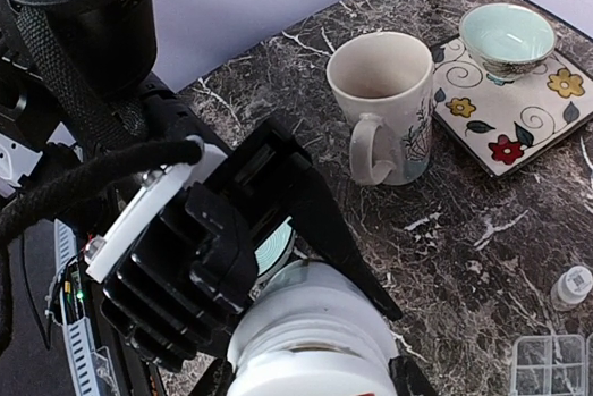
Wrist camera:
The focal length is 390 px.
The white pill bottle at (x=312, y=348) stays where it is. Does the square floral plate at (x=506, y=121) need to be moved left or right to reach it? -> left
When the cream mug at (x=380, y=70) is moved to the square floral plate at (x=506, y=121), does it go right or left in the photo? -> right
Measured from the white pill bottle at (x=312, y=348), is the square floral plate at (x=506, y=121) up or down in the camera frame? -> up
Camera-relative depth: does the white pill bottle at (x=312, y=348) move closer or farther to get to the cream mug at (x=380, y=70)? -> farther
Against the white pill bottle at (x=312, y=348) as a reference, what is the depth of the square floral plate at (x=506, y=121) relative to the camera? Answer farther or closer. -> farther
